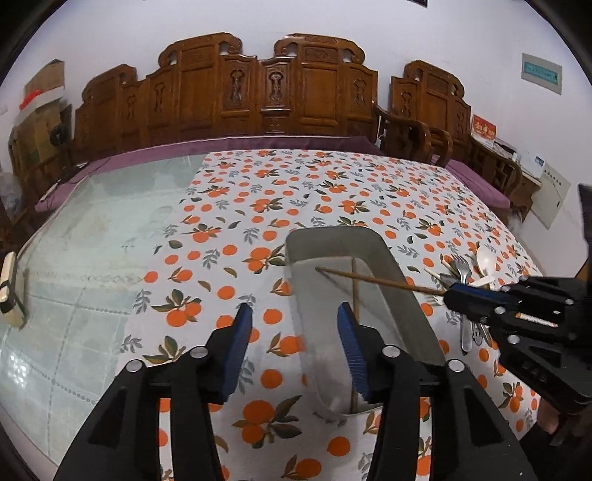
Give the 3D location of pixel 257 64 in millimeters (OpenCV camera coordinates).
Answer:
(-212, -1042, 936)

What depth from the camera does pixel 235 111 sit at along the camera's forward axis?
1.064 m

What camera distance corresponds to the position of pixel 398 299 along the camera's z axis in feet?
0.792

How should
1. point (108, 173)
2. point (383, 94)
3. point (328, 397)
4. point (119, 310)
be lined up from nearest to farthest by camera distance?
point (328, 397)
point (119, 310)
point (108, 173)
point (383, 94)

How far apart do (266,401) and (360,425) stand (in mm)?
91

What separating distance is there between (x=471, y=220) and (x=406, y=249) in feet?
0.927

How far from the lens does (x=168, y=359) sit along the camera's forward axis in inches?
7.63

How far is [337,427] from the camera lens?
0.522 feet

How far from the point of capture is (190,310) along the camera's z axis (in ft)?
0.789

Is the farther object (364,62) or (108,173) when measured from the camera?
(364,62)

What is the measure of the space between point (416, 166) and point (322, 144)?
1.749ft

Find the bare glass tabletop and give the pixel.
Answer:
(93, 229)

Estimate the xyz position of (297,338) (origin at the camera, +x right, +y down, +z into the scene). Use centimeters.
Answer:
(0.2, 8.9, 22.3)

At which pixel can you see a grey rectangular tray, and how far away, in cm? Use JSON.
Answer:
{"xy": [333, 235], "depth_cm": 28.7}

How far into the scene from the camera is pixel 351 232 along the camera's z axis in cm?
28.7

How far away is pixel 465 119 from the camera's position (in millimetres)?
1095

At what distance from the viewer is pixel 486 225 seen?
431mm

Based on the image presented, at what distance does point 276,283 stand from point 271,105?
3.814 feet

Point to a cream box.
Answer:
(11, 292)

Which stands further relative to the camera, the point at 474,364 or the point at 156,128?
the point at 156,128
